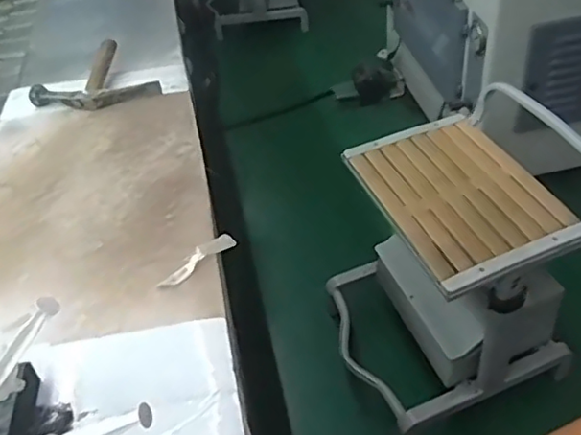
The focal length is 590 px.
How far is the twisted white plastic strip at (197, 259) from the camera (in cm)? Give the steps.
Endpoints: (158, 287), (231, 236)
Actual size ≈ 8.9 cm
Size in pixels = √((231 − 158)² + (287 − 236)²) = 89 px
Depth = focal length × actual size ÷ size in pixels = 590 × 8.9 ÷ 89 = 59.0 cm
